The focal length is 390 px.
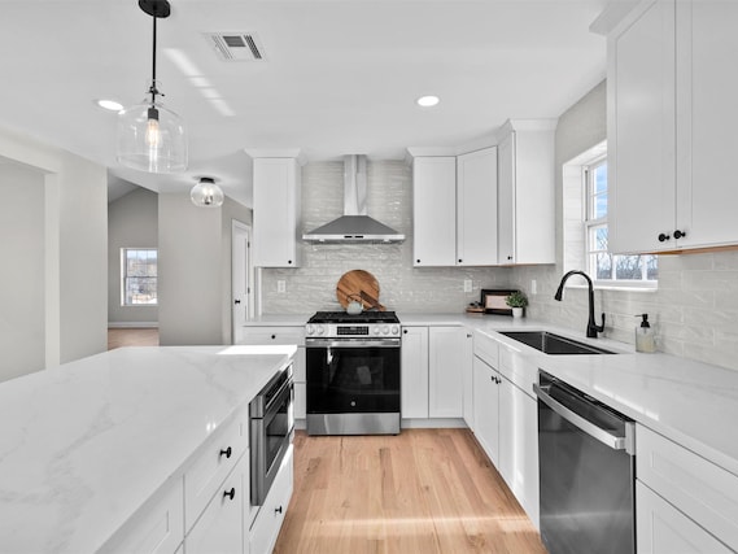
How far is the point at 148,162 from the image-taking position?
166cm

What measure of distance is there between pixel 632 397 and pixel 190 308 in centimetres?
642

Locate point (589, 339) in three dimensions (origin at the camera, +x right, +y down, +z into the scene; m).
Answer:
(1.28, 0.36, 2.27)

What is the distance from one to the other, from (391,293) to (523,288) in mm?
1241

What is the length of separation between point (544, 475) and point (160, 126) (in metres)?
2.22

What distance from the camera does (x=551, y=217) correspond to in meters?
3.01

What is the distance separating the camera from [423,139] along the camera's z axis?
3347 millimetres

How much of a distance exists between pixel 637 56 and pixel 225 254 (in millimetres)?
5940

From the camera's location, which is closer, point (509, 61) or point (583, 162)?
point (509, 61)

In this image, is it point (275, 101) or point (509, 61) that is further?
point (275, 101)

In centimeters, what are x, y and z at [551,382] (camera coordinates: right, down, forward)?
(77, 44, 165)

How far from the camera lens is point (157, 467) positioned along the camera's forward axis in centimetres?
77

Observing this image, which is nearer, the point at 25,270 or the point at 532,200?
the point at 532,200

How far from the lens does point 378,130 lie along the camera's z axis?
315 cm

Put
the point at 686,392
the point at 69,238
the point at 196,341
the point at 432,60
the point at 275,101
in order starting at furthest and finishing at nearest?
the point at 196,341 > the point at 69,238 > the point at 275,101 > the point at 432,60 > the point at 686,392

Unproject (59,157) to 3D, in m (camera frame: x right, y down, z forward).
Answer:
(-2.90, -1.12, 3.68)

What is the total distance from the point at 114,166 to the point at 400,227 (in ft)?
10.6

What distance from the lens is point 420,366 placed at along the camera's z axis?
3244 mm

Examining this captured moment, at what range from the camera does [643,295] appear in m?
2.00

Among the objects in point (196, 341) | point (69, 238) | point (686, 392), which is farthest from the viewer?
point (196, 341)

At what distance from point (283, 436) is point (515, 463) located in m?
1.25

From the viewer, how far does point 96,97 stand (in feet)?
8.51

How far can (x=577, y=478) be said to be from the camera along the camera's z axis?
56.4 inches
